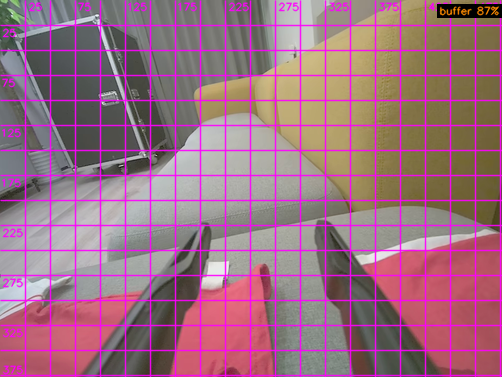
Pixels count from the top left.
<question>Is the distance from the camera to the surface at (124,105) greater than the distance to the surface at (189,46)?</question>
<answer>no</answer>
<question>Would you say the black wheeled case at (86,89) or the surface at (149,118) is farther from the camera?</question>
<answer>the surface at (149,118)</answer>
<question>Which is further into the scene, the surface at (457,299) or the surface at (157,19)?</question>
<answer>the surface at (157,19)</answer>
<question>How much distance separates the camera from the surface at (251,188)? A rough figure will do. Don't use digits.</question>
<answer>sixty-one centimetres</answer>
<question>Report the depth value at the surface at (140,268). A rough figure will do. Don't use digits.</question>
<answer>thirty-five centimetres</answer>
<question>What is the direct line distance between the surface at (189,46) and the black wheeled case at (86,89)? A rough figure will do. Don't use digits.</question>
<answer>one hundred forty-five centimetres</answer>
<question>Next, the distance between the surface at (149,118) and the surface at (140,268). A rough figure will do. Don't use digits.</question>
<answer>two hundred eighty-one centimetres</answer>
